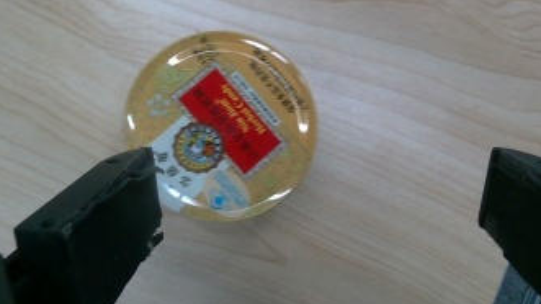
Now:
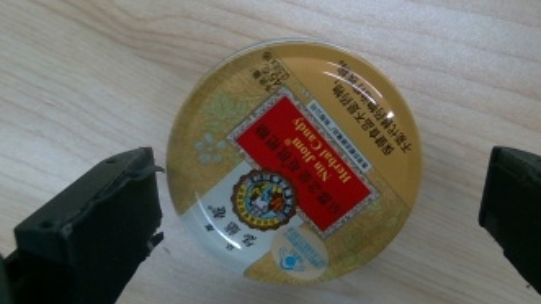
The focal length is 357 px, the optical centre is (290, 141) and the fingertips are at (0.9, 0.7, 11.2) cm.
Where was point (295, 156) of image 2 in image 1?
[222, 112]
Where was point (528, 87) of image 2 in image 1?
[402, 86]
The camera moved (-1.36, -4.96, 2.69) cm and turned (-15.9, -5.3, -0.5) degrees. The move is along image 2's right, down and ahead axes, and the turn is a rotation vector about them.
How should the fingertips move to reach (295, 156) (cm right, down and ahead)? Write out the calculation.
Same point in image 1: (222, 112)
Lens distortion: small
Without the rotation = (222, 112) rotated by (15.9, 5.3, 0.5) degrees = (253, 8)
Shift in y = 8 - 156 = -148 px
Pixels from centre = 8 - 141 = -133 px
Depth = (focal length × move down - pixels from centre × move ahead) / shift = (357 × (-4.96) - (-133) × 2.69) / (-148) = (-1770.72 - (-357.77)) / (-148) = -1412.95 / (-148) = 9.5 cm
Right of the camera = (x - centre x) × depth / focal length = (295 - 290) × 9.5 / 357 = 0.1 cm
Down from the camera = (y - centre y) × depth / focal length = (156 - 141) × 9.5 / 357 = 0.4 cm
Offset = (right, down, depth) - fingertips = (0.1, 0.4, 9.5) - (0.9, 0.7, 11.2) = (-0.8, -0.3, -1.7) cm
Would the fingertips close on that exact spot? yes
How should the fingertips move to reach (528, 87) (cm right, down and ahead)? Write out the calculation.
Same point in image 1: (402, 86)
Lens distortion: small
Without the rotation = (402, 86) rotated by (15.9, 5.3, 0.5) degrees = (453, -26)
Shift in y = -26 - 87 = -113 px
Pixels from centre = -26 - 141 = -167 px
Depth = (focal length × move down - pixels from centre × move ahead) / shift = (357 × (-4.96) - (-167) × 2.69) / (-113) = (-1770.72 - (-449.23)) / (-113) = -1321.49 / (-113) = 11.7 cm
Right of the camera = (x - centre x) × depth / focal length = (528 - 290) × 11.7 / 357 = 7.8 cm
Down from the camera = (y - centre y) × depth / focal length = (87 - 141) × 11.7 / 357 = -1.8 cm
Offset = (right, down, depth) - fingertips = (7.8, -1.8, 11.7) - (0.9, 0.7, 11.2) = (6.9, -2.5, 0.5) cm
Would the fingertips close on that exact spot? no
